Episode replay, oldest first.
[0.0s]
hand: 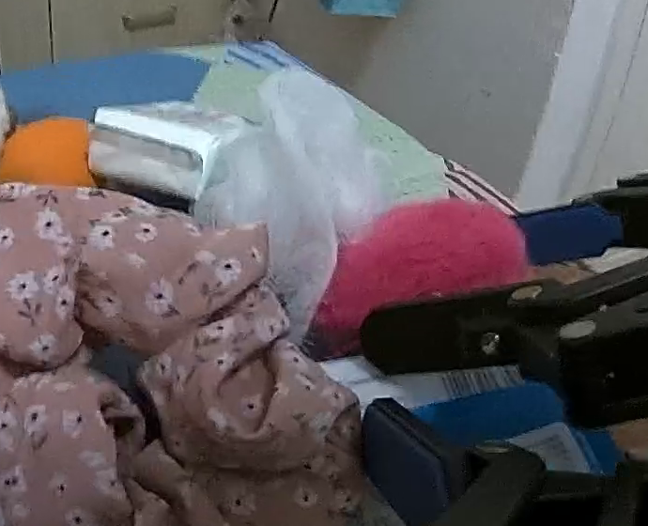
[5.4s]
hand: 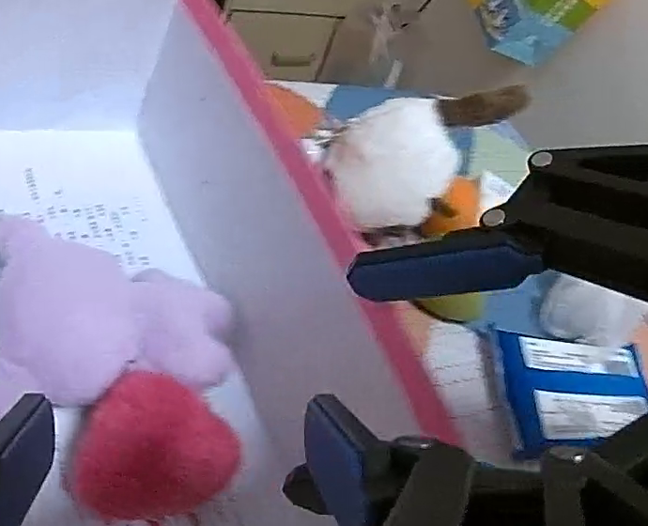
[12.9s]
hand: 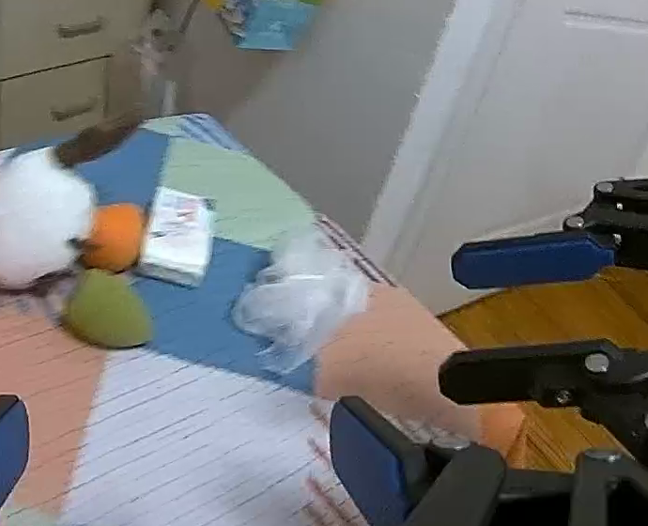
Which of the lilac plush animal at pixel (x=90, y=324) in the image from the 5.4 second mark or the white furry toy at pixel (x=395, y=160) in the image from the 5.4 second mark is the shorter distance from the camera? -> The lilac plush animal
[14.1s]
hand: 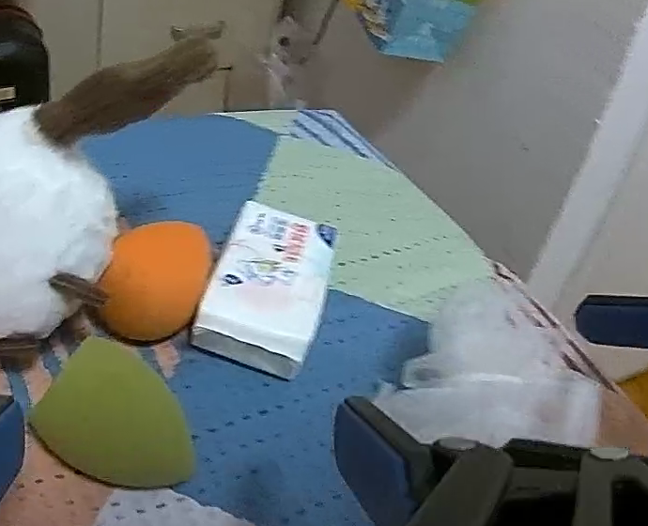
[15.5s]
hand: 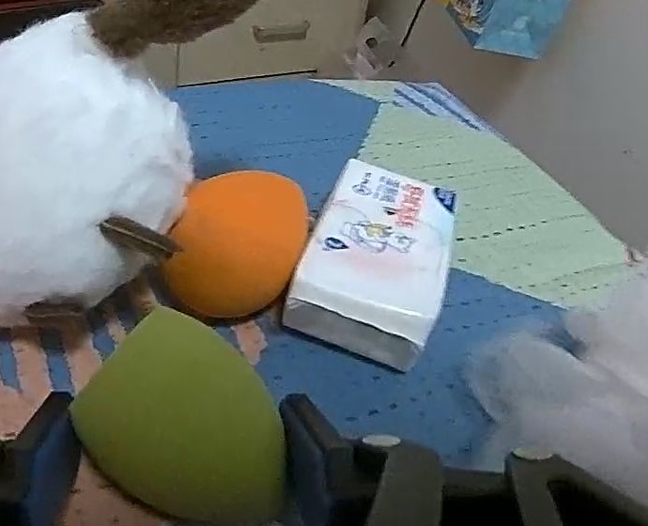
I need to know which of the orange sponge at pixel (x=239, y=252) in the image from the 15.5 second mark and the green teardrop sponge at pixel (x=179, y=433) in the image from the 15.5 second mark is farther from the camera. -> The orange sponge
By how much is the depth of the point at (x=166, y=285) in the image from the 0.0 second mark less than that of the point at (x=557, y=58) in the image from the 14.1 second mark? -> 24.3 in
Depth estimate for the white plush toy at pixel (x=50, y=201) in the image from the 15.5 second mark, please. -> 6.0 in
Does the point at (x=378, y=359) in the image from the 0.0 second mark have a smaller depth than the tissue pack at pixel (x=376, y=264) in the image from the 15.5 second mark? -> Yes
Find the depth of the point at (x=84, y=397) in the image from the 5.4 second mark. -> 10.1 in
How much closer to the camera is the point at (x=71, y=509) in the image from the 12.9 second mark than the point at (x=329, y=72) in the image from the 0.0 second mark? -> 28.9 in
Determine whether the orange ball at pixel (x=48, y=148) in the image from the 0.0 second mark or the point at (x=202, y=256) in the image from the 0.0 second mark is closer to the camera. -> The point at (x=202, y=256) in the image from the 0.0 second mark
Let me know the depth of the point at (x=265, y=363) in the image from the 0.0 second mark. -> 5.4 in
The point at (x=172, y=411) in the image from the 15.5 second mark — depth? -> 5.3 in
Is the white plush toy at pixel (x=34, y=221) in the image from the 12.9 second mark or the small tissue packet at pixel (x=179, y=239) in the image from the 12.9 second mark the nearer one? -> The white plush toy
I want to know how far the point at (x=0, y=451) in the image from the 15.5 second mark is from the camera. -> 4.0 in
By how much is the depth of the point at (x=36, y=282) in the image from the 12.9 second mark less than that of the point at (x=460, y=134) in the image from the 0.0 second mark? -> 18.8 in
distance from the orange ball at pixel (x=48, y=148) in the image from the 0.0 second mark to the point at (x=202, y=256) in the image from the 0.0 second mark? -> 4.0 in
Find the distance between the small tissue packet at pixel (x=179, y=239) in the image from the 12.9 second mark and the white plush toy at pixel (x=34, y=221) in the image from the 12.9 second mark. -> 4.1 in
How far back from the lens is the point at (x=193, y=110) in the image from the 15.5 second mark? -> 12.0 in
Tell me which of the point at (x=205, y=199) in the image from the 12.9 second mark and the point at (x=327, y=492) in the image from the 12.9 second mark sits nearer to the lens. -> The point at (x=327, y=492) in the image from the 12.9 second mark
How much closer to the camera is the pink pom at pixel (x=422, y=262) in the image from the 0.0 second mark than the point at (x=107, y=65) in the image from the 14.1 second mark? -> 33.6 in
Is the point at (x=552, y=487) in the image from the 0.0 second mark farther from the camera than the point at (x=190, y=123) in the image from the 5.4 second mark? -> No
